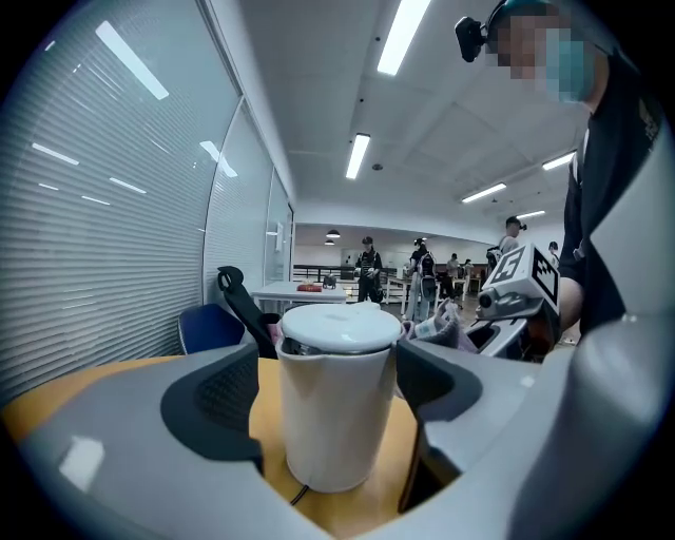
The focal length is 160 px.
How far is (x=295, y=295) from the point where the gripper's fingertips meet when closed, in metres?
1.506

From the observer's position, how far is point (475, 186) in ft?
12.010

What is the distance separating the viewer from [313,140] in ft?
8.765

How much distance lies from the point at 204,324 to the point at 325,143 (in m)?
3.581

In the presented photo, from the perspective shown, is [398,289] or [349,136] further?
[398,289]

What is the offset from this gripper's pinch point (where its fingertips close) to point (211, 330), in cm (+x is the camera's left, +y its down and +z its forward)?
(67.4, 28.2, 58.9)

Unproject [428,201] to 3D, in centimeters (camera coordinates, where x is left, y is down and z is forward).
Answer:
(-294.4, -210.2, 439.5)

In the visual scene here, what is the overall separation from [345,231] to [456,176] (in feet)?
12.199

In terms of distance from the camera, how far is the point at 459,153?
8.576 feet

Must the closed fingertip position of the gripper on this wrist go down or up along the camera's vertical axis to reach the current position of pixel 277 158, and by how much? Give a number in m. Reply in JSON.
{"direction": "up", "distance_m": 1.679}

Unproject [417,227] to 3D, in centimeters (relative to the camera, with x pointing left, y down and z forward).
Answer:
(-250.7, -126.6, 449.4)

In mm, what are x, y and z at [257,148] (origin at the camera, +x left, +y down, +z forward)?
(814, -1267, 1342)

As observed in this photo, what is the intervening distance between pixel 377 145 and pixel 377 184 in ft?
4.536

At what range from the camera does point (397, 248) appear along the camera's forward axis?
5.145 metres

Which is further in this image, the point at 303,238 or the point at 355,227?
the point at 303,238

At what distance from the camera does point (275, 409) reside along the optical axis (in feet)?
0.885

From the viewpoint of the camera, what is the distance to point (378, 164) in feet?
8.556

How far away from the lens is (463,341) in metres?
0.121

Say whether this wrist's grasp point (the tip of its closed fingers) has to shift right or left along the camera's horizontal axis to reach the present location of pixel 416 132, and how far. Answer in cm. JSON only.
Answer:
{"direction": "right", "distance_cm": 158.6}

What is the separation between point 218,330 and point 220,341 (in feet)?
0.199

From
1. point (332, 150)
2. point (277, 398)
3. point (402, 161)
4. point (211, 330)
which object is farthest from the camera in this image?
point (402, 161)

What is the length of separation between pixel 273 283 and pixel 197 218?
5.445 feet

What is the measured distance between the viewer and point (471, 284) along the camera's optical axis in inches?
202.96

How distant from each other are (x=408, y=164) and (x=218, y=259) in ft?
14.519

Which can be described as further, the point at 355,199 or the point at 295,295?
the point at 355,199

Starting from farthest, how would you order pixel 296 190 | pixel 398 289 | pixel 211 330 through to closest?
1. pixel 398 289
2. pixel 296 190
3. pixel 211 330

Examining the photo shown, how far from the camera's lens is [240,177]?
1.127m
